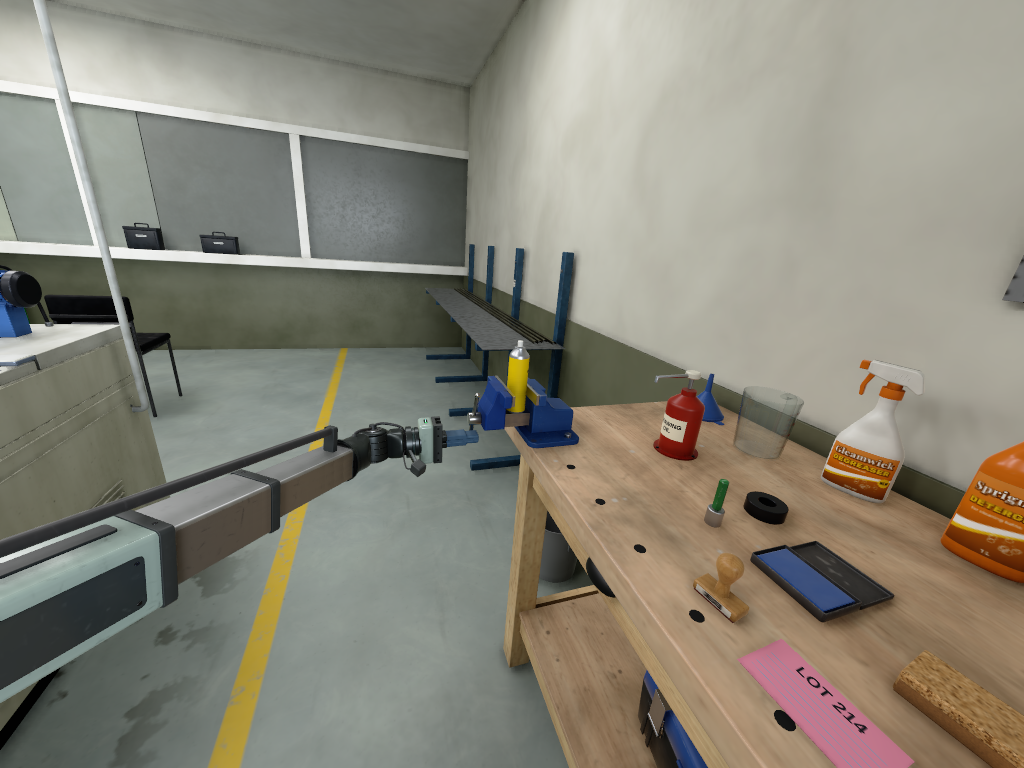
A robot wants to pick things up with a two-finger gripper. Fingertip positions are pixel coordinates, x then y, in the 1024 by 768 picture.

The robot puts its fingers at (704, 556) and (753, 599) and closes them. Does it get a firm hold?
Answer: Yes

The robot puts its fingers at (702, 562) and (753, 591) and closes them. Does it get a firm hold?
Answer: Yes

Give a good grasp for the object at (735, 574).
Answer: [[706, 562], [748, 592]]

